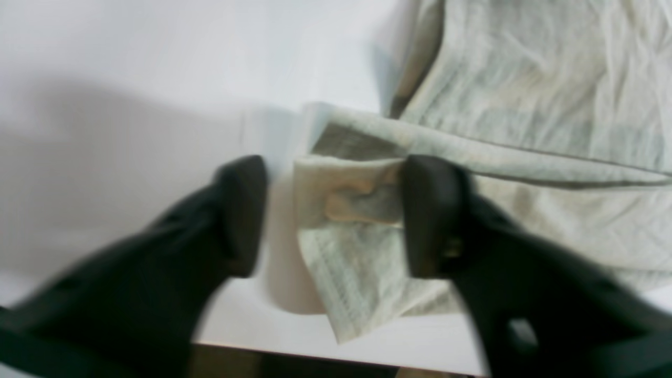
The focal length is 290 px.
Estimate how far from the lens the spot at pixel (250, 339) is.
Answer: In camera coordinates, the spot at pixel (250, 339) has a depth of 0.138 m.
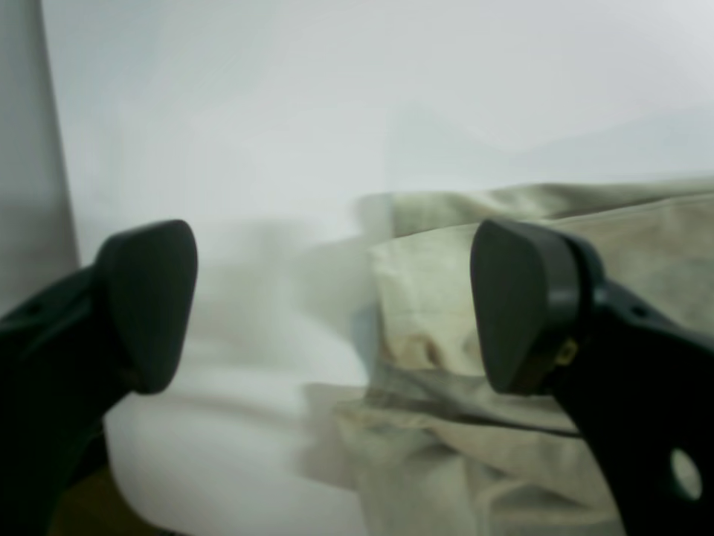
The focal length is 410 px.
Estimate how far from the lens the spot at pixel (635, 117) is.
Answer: In camera coordinates, the spot at pixel (635, 117) has a depth of 0.164 m.
